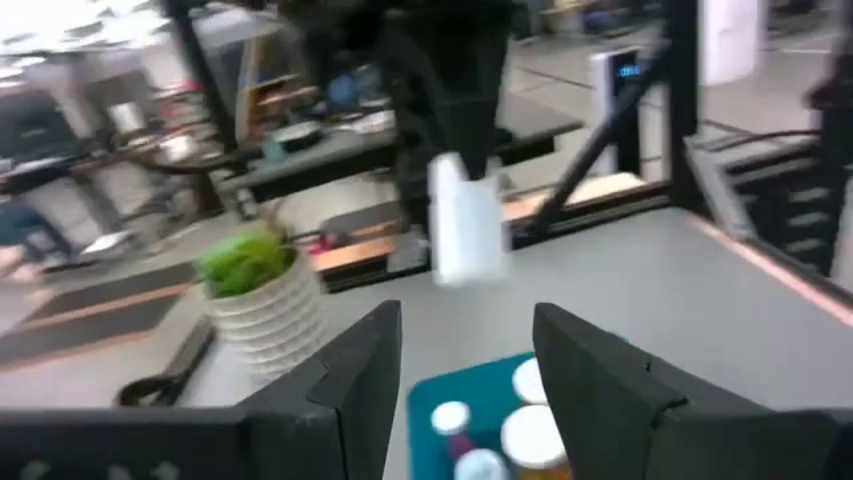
### Using camera axes x right, y down, z forward, what displacement in centimeters would take the gripper's fingertips to the potted plant?
(-20.0, 1.6, 36.9)

